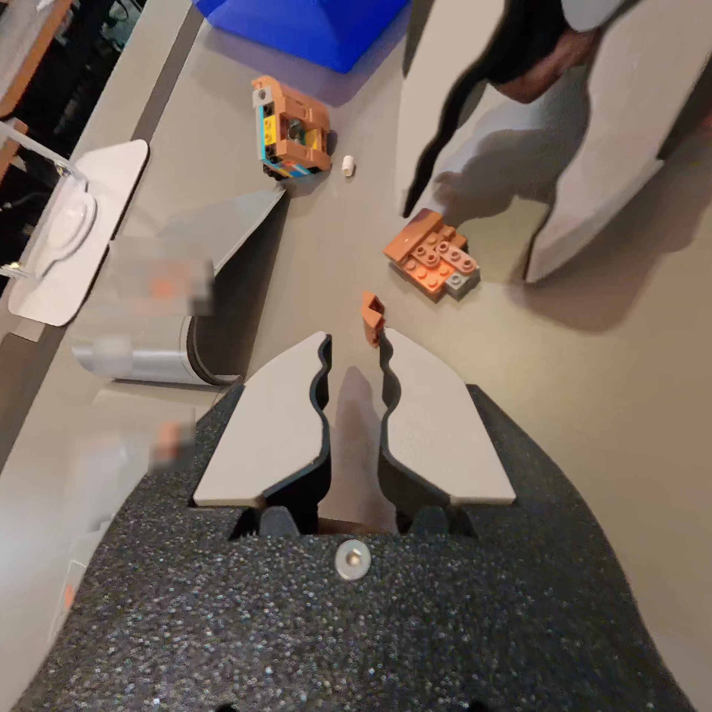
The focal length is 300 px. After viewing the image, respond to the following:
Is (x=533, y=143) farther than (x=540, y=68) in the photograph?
Yes

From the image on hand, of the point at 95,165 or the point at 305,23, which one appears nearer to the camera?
the point at 305,23

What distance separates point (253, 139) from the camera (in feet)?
0.863

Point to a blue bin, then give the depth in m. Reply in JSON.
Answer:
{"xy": [303, 31], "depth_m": 0.223}

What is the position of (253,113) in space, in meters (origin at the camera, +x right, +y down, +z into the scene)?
(-0.093, -0.222, 0.273)

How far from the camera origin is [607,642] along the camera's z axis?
44mm

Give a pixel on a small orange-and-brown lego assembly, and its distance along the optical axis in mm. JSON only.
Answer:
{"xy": [434, 258], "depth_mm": 151}

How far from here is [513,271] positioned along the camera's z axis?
0.149 meters

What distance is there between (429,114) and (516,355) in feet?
0.363

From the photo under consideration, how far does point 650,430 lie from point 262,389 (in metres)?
0.144

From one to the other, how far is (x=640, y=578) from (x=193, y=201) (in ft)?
1.224

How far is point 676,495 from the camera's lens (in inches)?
4.22

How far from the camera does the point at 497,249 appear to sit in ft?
0.509

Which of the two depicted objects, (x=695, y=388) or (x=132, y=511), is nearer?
(x=132, y=511)

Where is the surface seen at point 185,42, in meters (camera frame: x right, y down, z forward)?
(-0.210, -0.388, 0.369)

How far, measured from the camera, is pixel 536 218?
0.496 ft

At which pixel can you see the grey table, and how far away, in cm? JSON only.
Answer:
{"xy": [578, 424], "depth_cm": 12.3}

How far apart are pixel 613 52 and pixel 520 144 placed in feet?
0.275

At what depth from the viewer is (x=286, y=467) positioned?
0.227 feet

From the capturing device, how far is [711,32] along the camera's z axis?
0.250ft
